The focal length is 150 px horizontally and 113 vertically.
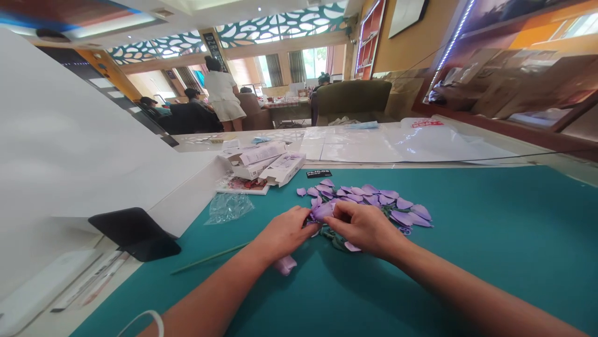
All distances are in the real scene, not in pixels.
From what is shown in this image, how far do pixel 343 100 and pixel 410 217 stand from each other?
1.61 meters

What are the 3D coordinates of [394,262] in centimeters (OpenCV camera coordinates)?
(11.7, 15.0, 17.7)

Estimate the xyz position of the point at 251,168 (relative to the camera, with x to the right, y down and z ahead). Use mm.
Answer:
(-158, -1, 502)

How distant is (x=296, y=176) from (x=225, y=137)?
0.81 m

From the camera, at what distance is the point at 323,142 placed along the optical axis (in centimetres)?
81.7

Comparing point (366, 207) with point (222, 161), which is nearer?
point (366, 207)

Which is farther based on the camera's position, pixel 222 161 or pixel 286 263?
pixel 222 161

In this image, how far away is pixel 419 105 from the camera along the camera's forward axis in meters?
1.20

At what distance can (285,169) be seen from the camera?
0.49 meters

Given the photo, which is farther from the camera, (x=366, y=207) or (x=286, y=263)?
(x=286, y=263)

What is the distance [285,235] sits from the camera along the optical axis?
22.4 centimetres

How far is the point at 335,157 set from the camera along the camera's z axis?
25.12 inches

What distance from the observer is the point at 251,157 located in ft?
1.67

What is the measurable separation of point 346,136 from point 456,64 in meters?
0.93

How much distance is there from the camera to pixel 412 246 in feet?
0.58

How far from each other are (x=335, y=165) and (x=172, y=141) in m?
0.75

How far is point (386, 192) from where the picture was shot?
42.6 centimetres

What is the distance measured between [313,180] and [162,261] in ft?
1.49

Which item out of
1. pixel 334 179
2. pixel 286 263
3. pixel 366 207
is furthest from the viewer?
pixel 334 179

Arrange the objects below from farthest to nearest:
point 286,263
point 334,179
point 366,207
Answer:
point 334,179
point 286,263
point 366,207

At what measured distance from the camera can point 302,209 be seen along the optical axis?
0.937 ft

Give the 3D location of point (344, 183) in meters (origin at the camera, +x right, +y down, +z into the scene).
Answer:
(0.151, 0.063, 0.481)

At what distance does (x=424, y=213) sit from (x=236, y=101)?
8.867ft
